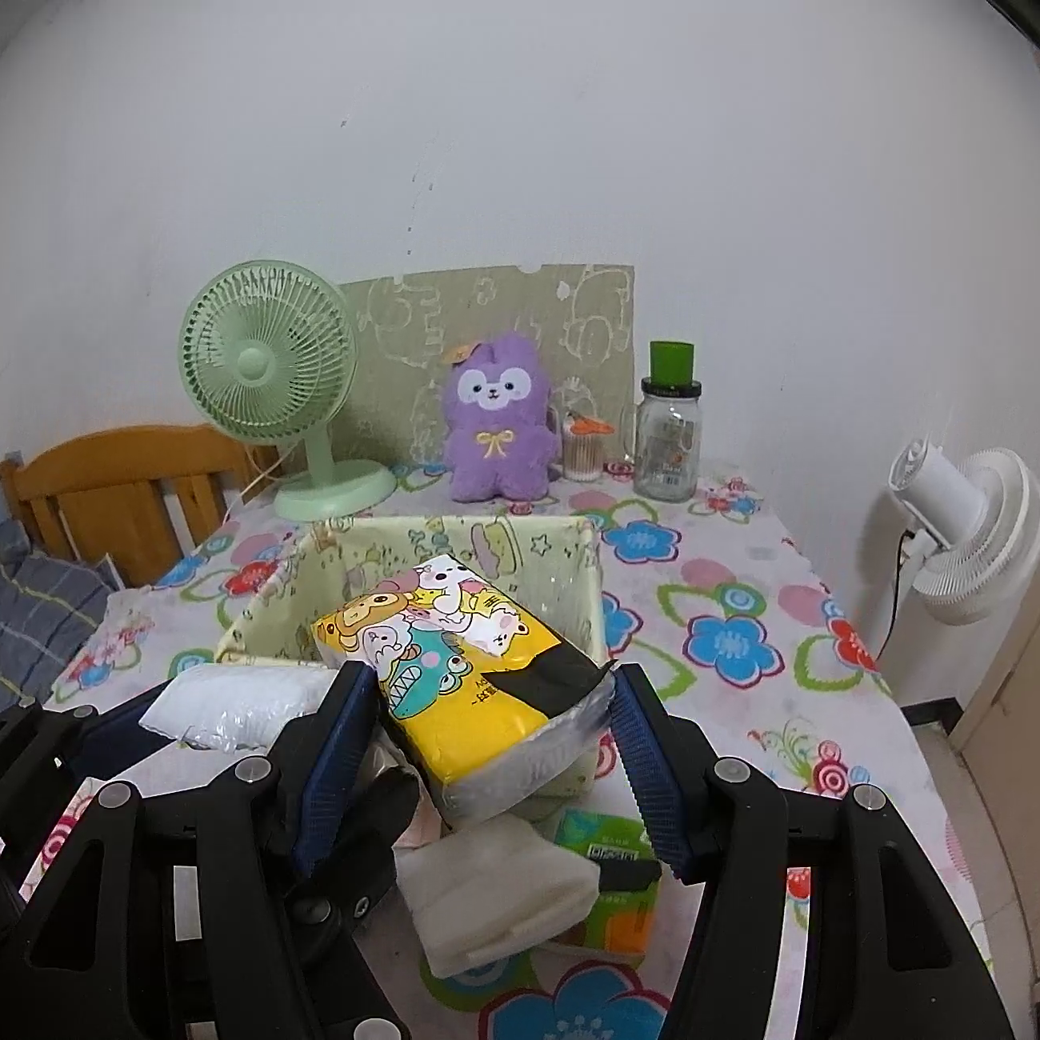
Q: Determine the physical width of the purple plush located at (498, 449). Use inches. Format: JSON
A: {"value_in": 4.9}
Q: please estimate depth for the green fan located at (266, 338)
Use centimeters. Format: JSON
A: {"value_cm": 43.7}
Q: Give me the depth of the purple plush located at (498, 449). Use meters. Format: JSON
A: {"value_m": 0.566}
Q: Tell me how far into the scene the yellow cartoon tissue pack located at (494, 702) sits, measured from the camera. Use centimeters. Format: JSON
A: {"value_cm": 9.8}
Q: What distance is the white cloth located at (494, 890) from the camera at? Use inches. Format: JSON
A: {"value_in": 6.3}
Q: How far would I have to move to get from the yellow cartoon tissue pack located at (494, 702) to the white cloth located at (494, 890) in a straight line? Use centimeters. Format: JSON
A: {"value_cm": 12.1}
